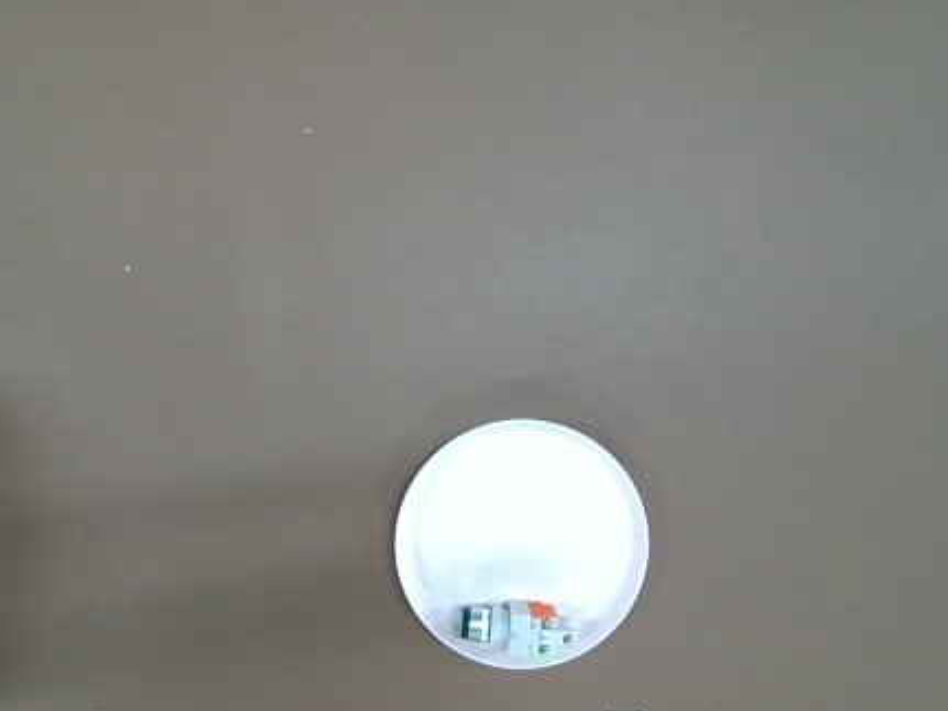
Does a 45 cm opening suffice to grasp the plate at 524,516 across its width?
yes
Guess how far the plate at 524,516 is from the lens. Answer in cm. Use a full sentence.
From the look of it, the plate at 524,516 is 63.4 cm from the camera.
